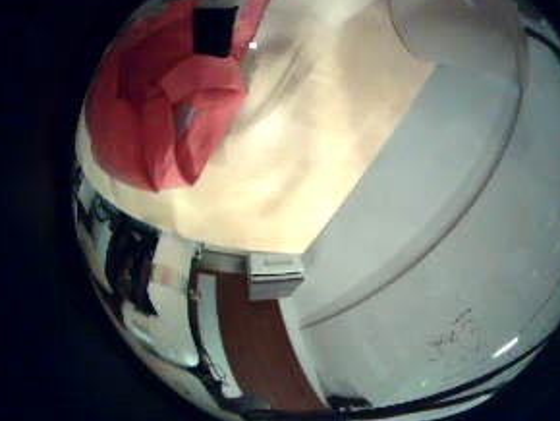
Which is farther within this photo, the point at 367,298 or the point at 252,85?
the point at 367,298

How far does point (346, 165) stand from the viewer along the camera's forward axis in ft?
0.780

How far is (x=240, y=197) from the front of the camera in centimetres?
26.7

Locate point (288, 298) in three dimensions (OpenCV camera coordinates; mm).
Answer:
(33, 906, 1443)

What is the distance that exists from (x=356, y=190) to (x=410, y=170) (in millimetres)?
334

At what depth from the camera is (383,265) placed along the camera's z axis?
22.93 inches

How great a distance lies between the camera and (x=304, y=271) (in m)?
1.216

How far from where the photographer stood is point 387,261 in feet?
1.851

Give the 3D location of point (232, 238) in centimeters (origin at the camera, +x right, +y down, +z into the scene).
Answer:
(-10.9, 6.4, 34.4)

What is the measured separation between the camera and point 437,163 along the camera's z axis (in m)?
0.331

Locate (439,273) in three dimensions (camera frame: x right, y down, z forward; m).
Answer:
(0.578, 0.304, 0.329)

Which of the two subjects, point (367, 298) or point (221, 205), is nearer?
point (221, 205)

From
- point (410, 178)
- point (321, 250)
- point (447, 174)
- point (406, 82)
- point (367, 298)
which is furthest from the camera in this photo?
point (321, 250)

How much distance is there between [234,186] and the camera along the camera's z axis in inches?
9.80

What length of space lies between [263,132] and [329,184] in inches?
6.08

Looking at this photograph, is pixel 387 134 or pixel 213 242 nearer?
pixel 387 134

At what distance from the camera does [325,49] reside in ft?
0.348

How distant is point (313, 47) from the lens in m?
0.106

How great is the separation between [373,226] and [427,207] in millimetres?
291

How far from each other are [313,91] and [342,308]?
109.3 centimetres

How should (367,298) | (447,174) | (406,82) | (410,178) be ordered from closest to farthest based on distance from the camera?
1. (406,82)
2. (447,174)
3. (410,178)
4. (367,298)

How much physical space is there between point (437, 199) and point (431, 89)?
1.862 ft

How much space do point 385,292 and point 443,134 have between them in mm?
809
